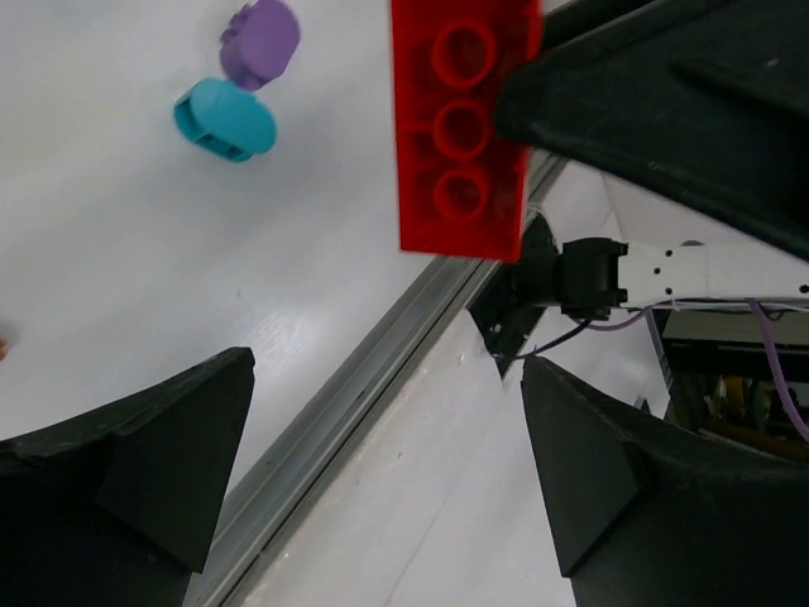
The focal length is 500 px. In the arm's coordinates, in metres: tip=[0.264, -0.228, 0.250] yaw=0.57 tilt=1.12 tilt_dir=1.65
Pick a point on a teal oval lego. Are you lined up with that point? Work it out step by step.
Teal oval lego: at (220, 116)
Where the gripper would land if lowered vertically: (138, 342)
Offset right in the picture ≈ 0.036 m
Offset up in the picture ≈ 0.151 m
Picture right, in the arm's axes = (cos(yaw), sin(yaw)) = (cos(0.57), sin(0.57)) = (0.842, 0.540)
Picture up, in the arm's axes = (-sin(yaw), cos(yaw)) = (-0.540, 0.842)
Move = offset right · picture right + offset up · picture up = 0.036 · (0.842, 0.540) + 0.151 · (-0.540, 0.842) = (-0.051, 0.147) m
New position = tip + move = (0.264, -0.228) + (-0.051, 0.147) = (0.213, -0.081) m
Length of the move = √((-0.051)² + 0.147²) = 0.156 m
Lined up (within 0.02 m)? 0.156 ≥ 0.02, so no
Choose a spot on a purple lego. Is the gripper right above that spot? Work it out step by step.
Purple lego: at (259, 38)
Where the gripper would land if lowered vertically: (138, 342)
Offset right in the picture ≈ 0.062 m
Offset up in the picture ≈ 0.216 m
Picture right, in the arm's axes = (cos(yaw), sin(yaw)) = (cos(0.57), sin(0.57)) = (0.842, 0.540)
Picture up, in the arm's axes = (-sin(yaw), cos(yaw)) = (-0.540, 0.842)
Move = offset right · picture right + offset up · picture up = 0.062 · (0.842, 0.540) + 0.216 · (-0.540, 0.842) = (-0.064, 0.215) m
New position = tip + move = (0.264, -0.228) + (-0.064, 0.215) = (0.200, -0.013) m
Length of the move = √((-0.064)² + 0.215²) = 0.224 m
Lined up (within 0.02 m)? 0.224 ≥ 0.02, so no
